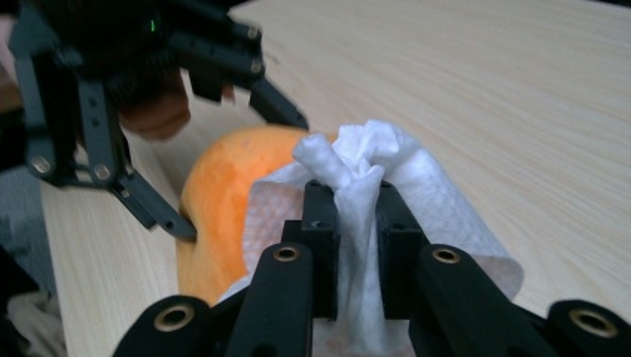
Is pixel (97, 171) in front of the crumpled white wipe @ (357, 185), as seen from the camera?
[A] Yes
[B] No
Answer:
B
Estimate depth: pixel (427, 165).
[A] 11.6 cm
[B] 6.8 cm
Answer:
A
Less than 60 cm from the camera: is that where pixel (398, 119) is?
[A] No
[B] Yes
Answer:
B
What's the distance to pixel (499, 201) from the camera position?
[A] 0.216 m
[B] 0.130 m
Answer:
A
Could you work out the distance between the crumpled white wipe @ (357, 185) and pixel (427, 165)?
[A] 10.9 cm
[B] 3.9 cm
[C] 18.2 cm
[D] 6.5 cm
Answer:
B
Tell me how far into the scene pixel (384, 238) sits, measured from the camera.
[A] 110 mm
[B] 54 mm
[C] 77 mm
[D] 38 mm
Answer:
C
